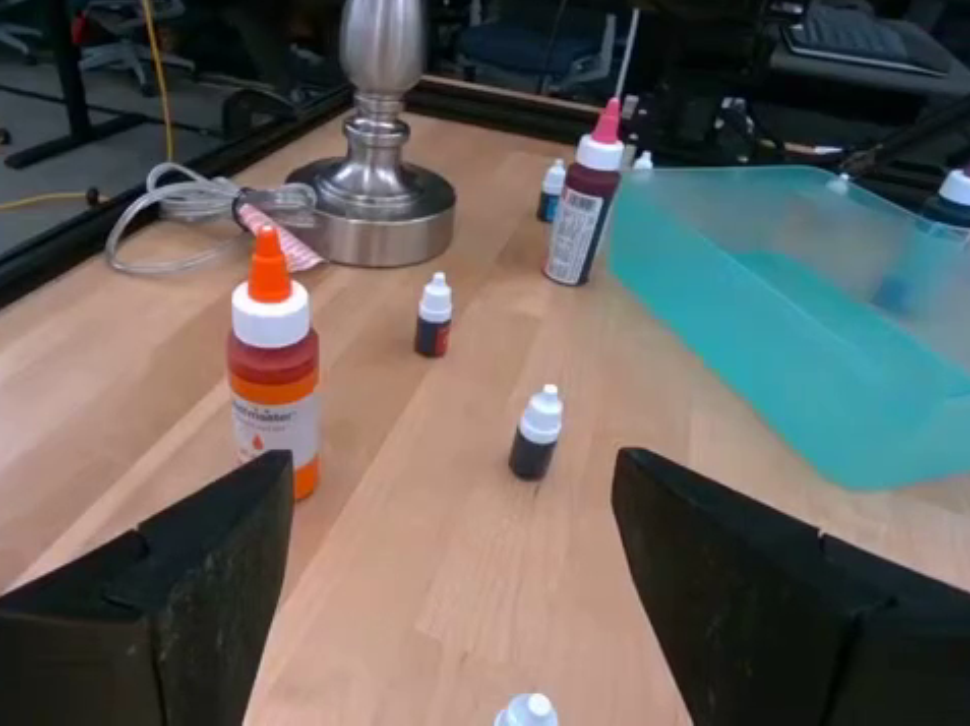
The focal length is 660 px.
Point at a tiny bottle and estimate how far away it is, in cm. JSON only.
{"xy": [438, 295], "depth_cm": 35.8}
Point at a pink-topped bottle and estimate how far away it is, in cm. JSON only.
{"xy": [590, 186], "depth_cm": 41.2}
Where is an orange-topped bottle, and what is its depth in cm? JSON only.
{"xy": [275, 338], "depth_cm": 23.3}
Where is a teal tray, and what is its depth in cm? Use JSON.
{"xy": [863, 320], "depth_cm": 47.3}
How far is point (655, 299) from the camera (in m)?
0.44
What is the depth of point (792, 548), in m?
0.07
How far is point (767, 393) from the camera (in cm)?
35.6
